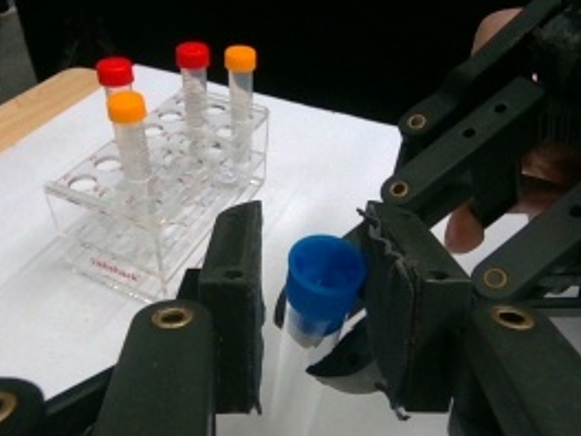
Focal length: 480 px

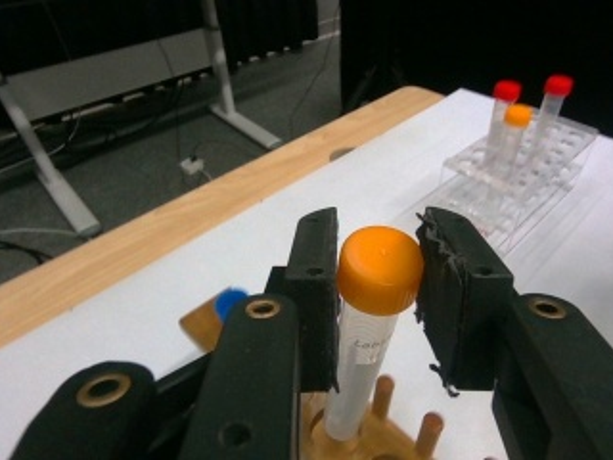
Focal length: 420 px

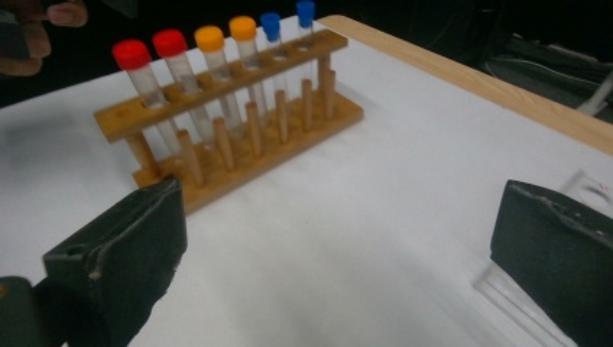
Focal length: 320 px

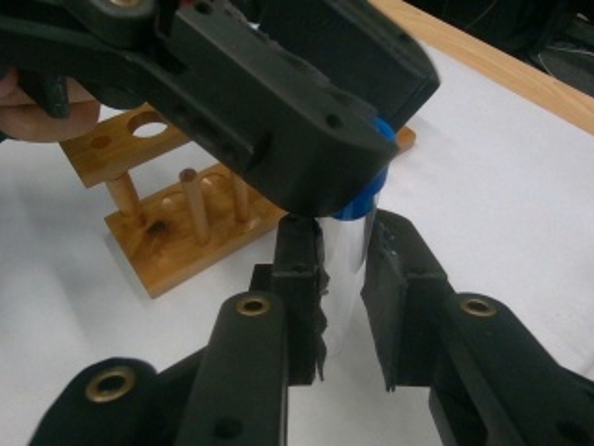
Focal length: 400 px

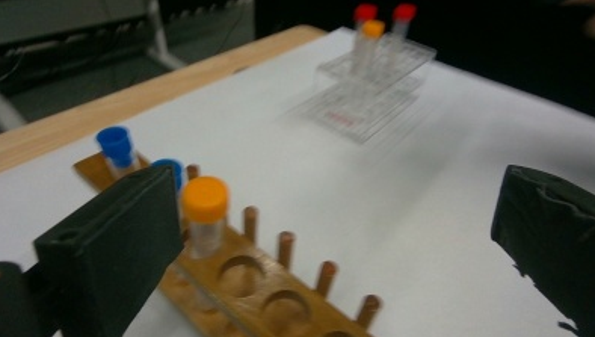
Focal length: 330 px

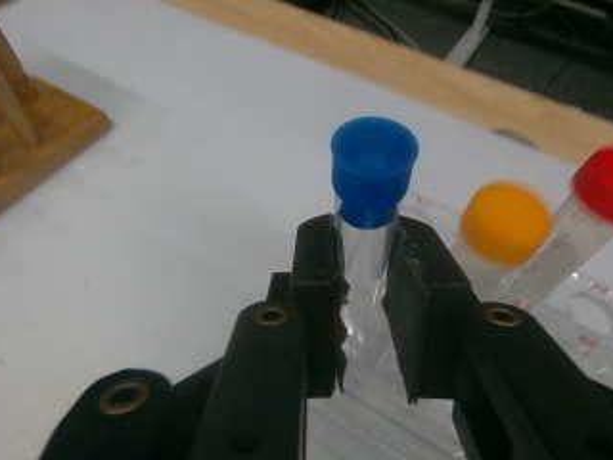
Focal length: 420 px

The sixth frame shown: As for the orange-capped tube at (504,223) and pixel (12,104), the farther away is pixel (12,104).
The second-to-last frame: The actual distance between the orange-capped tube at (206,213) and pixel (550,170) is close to 413 mm.
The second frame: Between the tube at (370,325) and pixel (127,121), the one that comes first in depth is the tube at (370,325).
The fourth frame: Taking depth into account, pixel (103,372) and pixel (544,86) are 519 mm apart.
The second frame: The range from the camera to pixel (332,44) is 2605 mm.
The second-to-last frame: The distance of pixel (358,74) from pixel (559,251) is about 326 mm.
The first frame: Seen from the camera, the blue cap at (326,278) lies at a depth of 102 mm.
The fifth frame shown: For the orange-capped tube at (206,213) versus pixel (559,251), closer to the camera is pixel (559,251).
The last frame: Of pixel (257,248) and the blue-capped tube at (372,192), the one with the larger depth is pixel (257,248).
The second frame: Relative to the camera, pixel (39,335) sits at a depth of 341 mm.
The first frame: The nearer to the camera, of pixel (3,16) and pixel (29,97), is pixel (29,97).
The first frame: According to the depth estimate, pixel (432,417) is 266 mm from the camera.
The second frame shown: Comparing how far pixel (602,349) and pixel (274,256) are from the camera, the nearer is pixel (602,349).
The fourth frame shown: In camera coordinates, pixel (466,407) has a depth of 70 mm.
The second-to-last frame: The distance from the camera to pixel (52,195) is 300 mm.
